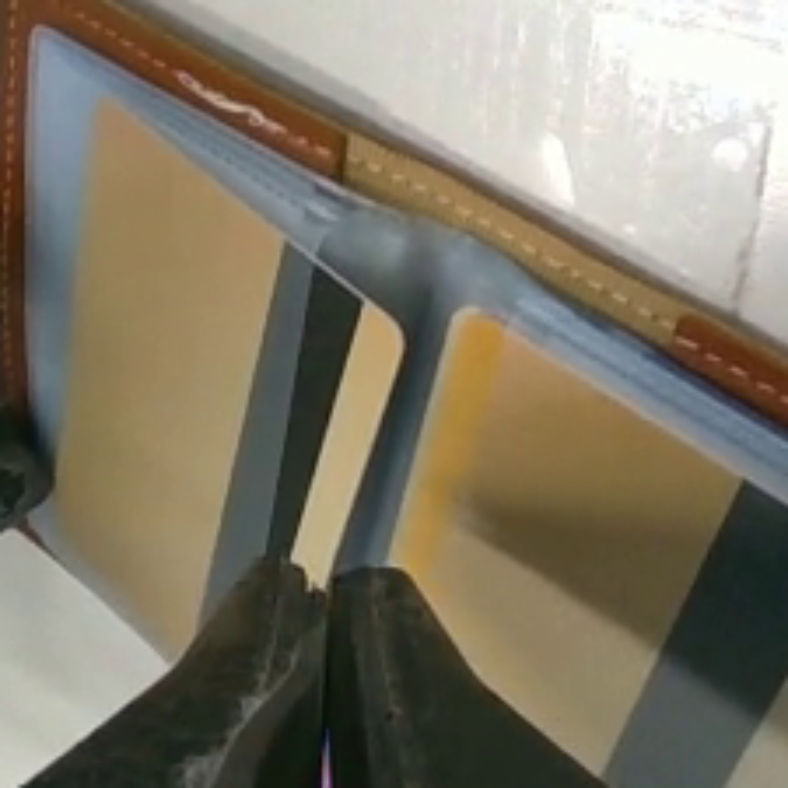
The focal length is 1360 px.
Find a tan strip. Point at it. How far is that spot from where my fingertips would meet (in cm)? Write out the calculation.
Where the fingertips would meet: pixel (337, 611), depth ~ 14.9 cm
Tan strip: pixel (558, 516), depth ~ 16.0 cm
Ahead = object depth - fingertip depth = 16.0 - 14.9 = 1.1 cm
Right of the fingertips ~ 2.6 cm
Down from the fingertips ~ -1.0 cm
Straight-line distance = sqrt(ahead**2 + right**2 + down**2) = sqrt(1.1**2 + 2.6**2 + (-1.0)**2) = 3.0 cm
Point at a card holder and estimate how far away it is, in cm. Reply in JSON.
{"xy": [285, 341], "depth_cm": 17.6}
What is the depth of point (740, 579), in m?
0.15
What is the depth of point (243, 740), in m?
0.09
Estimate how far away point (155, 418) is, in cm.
19.9
